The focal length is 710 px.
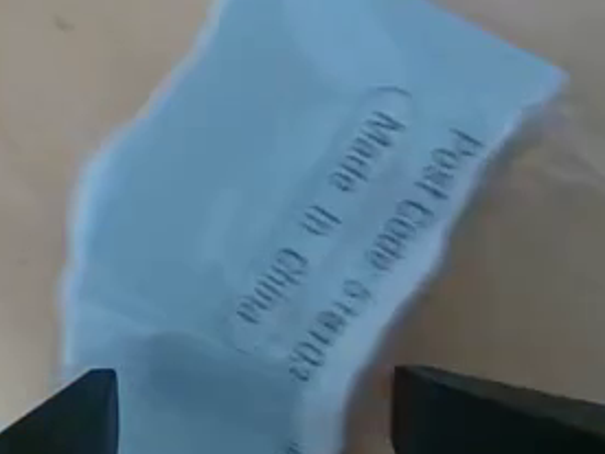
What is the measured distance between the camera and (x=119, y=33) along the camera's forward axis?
0.380 feet

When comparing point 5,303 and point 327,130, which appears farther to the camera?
point 5,303

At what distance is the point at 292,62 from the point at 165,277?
0.129 ft

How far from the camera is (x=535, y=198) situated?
0.102m

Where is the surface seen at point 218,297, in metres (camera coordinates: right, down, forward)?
(-0.014, 0.011, 0.112)

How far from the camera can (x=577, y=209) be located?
0.101 meters

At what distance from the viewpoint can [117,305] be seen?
118mm

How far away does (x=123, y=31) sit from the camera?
115 mm

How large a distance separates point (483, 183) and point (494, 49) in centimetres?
1.8

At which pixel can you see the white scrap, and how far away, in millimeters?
(299, 251), 108 millimeters

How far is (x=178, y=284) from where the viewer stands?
0.374 ft

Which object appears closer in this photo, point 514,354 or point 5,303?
point 514,354

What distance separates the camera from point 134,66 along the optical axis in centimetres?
11.6

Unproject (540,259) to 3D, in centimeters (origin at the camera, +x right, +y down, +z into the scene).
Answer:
(3.2, 0.5, 10.3)

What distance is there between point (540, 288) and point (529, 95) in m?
0.026

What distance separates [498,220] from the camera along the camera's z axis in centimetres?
10.4
